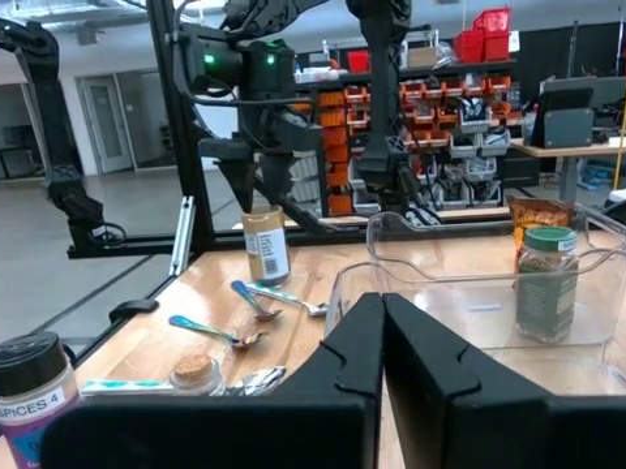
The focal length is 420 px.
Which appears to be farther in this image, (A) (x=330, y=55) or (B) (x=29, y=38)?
(A) (x=330, y=55)

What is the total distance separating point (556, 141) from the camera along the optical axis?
202.0 centimetres

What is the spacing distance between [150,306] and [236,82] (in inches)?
12.57

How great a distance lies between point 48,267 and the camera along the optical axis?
3355 millimetres

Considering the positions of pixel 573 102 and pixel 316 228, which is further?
pixel 573 102

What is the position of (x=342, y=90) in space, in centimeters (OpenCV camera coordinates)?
(17.5, -84.0, 245.4)

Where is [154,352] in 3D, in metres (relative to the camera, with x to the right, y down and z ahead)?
(-0.176, 0.132, 0.481)

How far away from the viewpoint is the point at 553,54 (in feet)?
14.368

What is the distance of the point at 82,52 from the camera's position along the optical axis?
4804 mm

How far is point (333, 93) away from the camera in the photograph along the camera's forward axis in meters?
2.493

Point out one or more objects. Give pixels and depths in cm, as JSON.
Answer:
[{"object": "jar", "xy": [266, 244], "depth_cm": 59.9}]

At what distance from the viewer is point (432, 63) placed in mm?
2091

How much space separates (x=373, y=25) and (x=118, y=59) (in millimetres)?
4968

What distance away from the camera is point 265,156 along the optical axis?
1.981 ft

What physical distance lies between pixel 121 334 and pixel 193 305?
3.77 inches

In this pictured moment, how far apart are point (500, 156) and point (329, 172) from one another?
1058 mm

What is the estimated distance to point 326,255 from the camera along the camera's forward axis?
0.720 metres

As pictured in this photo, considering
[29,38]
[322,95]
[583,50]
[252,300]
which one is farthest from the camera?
[583,50]
